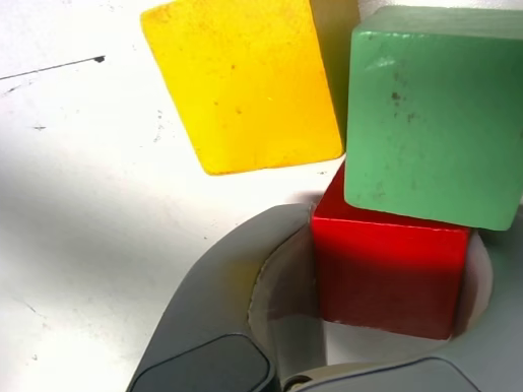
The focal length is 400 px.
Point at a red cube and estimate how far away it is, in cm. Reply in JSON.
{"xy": [389, 269], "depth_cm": 10.6}
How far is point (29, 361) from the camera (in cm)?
32.8
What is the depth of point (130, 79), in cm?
14.3
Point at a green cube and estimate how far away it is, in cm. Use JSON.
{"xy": [454, 86], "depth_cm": 7.5}
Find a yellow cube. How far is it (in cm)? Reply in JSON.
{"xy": [256, 71], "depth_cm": 8.7}
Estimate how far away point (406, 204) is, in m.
0.090
